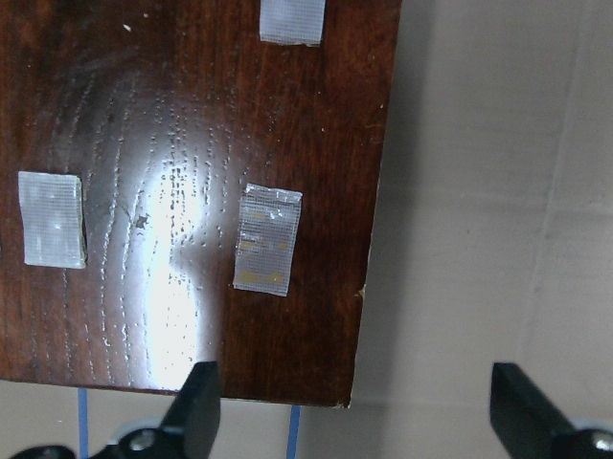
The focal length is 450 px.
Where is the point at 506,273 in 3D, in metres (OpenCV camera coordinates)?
(0.203, 0.048, 0.473)

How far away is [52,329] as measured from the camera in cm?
26.8

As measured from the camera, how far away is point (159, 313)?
26.7 cm

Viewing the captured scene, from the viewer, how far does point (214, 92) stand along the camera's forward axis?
24.2 centimetres

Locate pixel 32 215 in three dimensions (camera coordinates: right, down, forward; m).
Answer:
(-0.160, -0.007, 0.252)

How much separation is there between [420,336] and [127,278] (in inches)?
12.98

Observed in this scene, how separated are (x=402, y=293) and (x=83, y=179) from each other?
13.04 inches

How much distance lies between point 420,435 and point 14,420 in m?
0.467

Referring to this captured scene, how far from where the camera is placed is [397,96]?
0.431 meters

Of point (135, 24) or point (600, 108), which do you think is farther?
point (600, 108)

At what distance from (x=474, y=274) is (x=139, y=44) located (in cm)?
38.1

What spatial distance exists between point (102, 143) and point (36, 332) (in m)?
0.122

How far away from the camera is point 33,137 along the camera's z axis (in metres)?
0.245

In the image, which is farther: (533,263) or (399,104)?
(533,263)

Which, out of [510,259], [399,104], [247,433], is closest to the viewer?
[399,104]

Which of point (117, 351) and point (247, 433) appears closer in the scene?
point (117, 351)

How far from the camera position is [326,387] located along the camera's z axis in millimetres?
276

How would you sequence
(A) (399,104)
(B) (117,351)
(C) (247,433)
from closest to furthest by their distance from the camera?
(B) (117,351)
(A) (399,104)
(C) (247,433)

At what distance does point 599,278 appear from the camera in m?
0.482

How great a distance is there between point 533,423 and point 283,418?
0.440 meters

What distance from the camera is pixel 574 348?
503 millimetres

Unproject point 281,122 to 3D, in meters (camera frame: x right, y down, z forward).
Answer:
(-0.018, -0.058, 0.245)

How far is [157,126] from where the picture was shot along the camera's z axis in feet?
0.805
